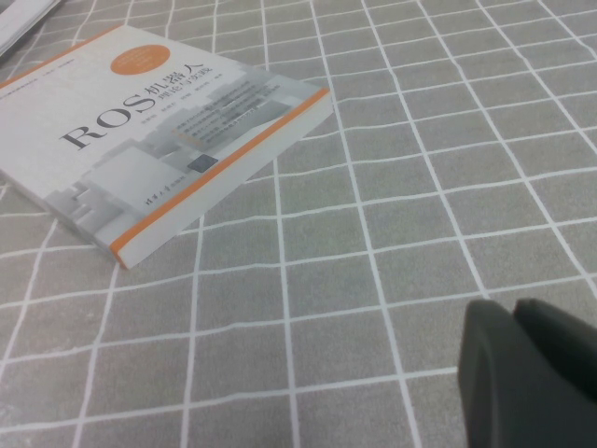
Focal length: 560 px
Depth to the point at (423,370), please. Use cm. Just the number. 23.3
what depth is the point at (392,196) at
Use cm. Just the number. 31.4
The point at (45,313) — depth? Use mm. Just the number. 297
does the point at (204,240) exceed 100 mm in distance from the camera yes
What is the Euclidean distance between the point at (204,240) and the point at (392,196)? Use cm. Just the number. 10.7
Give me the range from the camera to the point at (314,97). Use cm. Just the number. 37.1
